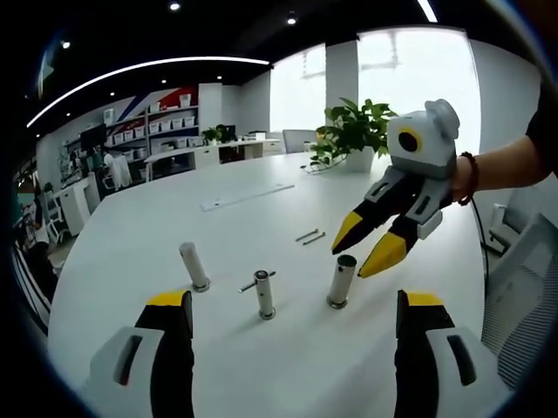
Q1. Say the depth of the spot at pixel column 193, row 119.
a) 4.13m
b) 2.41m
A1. a)

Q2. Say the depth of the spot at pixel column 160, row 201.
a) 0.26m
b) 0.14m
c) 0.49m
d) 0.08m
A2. c)

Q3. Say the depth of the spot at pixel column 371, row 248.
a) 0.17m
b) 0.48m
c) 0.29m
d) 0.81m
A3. c)

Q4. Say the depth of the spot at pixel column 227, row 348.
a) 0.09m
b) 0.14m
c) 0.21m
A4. b)

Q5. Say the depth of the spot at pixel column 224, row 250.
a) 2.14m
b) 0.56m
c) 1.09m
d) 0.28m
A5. d)

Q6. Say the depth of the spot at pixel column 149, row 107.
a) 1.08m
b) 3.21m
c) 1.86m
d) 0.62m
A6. b)

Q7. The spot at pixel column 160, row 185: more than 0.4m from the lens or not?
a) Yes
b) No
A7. a)

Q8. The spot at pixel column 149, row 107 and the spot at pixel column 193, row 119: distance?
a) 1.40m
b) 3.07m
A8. a)

